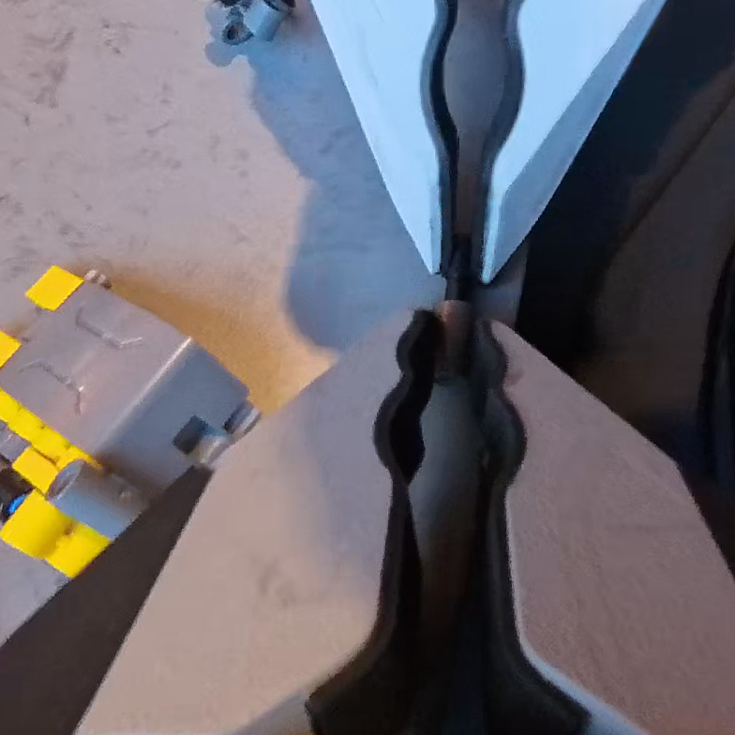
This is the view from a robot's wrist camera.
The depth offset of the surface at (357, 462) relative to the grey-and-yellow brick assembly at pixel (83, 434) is -1 inch.
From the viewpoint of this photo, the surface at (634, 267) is 11 inches away.
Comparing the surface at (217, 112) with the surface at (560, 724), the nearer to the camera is the surface at (560, 724).
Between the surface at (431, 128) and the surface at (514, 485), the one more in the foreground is the surface at (514, 485).
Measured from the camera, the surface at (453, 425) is 6 inches away.
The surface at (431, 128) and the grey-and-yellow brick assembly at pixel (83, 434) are 3 inches apart.
